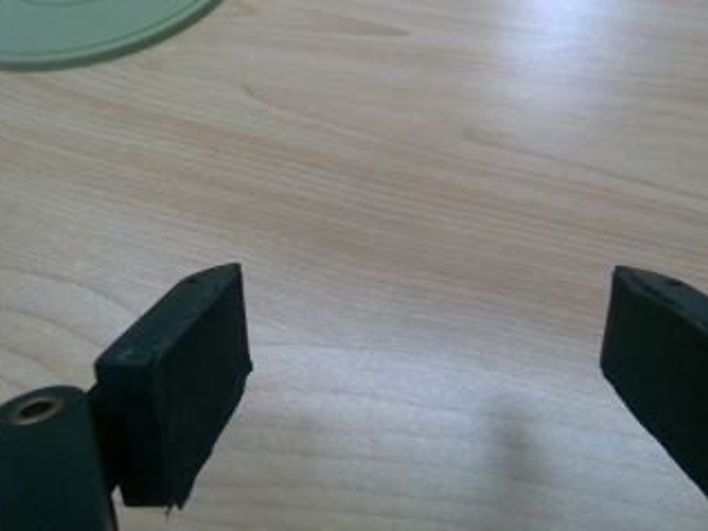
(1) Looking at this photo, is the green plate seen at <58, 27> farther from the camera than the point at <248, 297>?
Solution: Yep.
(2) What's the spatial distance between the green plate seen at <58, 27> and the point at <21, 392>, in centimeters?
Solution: About 16.7 centimeters.
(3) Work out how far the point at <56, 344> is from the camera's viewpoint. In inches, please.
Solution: About 5.9 inches.
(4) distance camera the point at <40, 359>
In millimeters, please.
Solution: About 147 millimeters.
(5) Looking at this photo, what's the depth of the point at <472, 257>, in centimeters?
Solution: About 15.5 centimeters.
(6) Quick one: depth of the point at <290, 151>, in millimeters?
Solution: About 182 millimeters.
